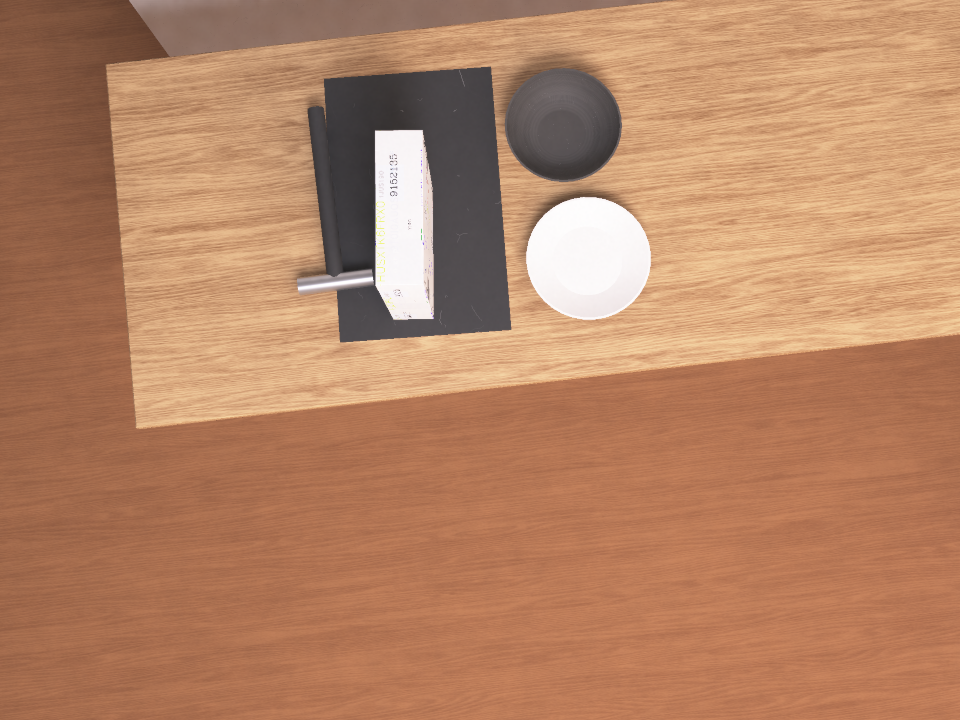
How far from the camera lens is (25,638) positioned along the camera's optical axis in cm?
253.9

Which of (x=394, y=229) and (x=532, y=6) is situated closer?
(x=394, y=229)

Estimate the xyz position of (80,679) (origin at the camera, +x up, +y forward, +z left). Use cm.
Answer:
(-67.2, 252.9, 84.1)

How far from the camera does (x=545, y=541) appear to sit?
2556 millimetres

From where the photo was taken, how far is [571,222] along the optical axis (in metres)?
1.775

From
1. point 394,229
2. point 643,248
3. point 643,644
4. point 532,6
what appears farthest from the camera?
point 643,644

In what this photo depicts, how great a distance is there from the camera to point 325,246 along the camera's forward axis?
175.7cm

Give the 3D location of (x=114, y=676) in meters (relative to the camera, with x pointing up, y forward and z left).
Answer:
(-0.666, 2.530, 0.769)

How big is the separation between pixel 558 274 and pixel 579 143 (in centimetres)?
20.1

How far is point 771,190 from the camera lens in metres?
1.788

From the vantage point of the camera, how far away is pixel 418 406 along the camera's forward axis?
259.0 cm

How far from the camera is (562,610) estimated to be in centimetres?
254.0

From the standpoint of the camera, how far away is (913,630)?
2532 millimetres

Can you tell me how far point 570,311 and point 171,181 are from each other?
62.5 cm

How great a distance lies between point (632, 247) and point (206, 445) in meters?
1.203

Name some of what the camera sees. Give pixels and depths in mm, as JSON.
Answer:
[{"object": "box", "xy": [404, 224], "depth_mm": 1485}, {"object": "hammer", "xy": [328, 220], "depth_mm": 1758}]

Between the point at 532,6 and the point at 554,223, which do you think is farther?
the point at 532,6

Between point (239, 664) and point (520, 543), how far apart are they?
644mm
